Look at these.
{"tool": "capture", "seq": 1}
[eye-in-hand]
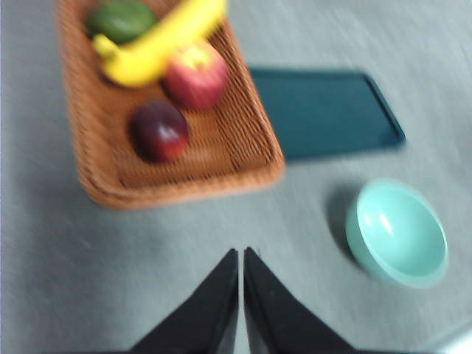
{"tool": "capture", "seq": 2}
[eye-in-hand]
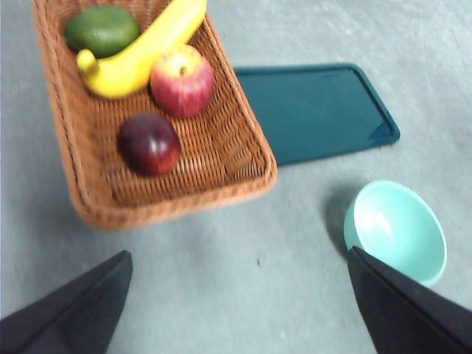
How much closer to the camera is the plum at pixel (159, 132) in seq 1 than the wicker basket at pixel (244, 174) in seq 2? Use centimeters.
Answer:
5
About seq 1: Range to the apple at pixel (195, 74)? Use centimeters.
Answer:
36
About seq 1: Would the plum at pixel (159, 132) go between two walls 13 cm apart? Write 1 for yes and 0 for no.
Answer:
1
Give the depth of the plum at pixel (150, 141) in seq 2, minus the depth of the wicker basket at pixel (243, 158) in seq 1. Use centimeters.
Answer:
-7
